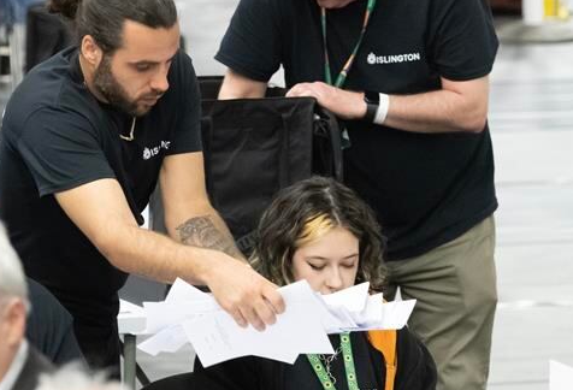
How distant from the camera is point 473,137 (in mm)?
9522

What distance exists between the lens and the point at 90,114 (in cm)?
783

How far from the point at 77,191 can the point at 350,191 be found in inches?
38.1

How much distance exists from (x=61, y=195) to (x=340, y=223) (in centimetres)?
76

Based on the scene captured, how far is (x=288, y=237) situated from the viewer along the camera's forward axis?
816 centimetres

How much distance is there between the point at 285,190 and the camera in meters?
8.41

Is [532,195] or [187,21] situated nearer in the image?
[532,195]

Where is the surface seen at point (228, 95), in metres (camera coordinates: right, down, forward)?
(-0.15, -0.25, 9.67)

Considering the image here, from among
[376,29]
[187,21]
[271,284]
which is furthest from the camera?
[187,21]

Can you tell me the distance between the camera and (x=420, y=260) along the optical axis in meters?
9.51

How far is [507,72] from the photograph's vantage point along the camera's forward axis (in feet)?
69.0

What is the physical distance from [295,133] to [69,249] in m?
1.30

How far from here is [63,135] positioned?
25.3ft

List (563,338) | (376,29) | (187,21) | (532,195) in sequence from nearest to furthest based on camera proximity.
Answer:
1. (376,29)
2. (563,338)
3. (532,195)
4. (187,21)

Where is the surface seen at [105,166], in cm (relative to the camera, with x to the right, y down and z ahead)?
(-37, -6, 771)

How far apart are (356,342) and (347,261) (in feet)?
0.57

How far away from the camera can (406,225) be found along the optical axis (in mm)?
9497

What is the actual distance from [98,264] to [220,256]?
0.97 m

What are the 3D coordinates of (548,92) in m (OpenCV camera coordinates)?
(1.38, -0.54, 20.21)

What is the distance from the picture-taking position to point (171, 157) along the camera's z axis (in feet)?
27.4

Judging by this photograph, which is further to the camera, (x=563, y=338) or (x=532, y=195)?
(x=532, y=195)

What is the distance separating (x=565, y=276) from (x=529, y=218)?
1.42 m

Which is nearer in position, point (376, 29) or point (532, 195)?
point (376, 29)
